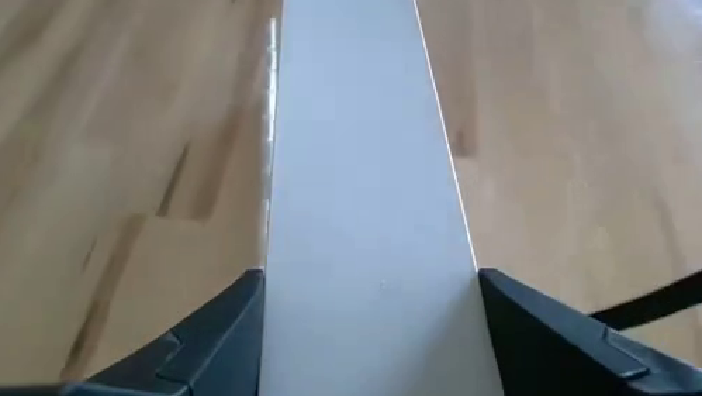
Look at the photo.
[INFO] more remote of pixel (616, 9) and pixel (41, 164): pixel (616, 9)
[INFO] depth of pixel (388, 95): 13.1 cm
[INFO] nearer item, pixel (123, 344) vs pixel (358, 55): pixel (358, 55)
[INFO] farther from lens, pixel (647, 17) or pixel (656, 353): pixel (647, 17)
